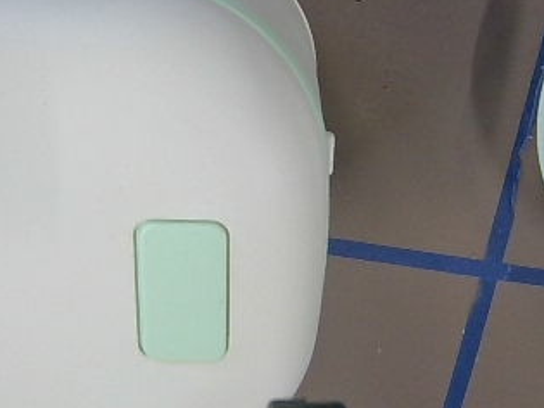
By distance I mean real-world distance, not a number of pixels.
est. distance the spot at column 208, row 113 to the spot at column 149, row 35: 25 mm.
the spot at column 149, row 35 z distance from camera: 204 mm.
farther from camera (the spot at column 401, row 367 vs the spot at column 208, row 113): The spot at column 401, row 367.
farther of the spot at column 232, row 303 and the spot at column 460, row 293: The spot at column 460, row 293.
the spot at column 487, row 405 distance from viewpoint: 463 mm.
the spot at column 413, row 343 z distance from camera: 448 mm.
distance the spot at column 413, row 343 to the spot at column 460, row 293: 40 mm.
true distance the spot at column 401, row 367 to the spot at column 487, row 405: 55 mm.
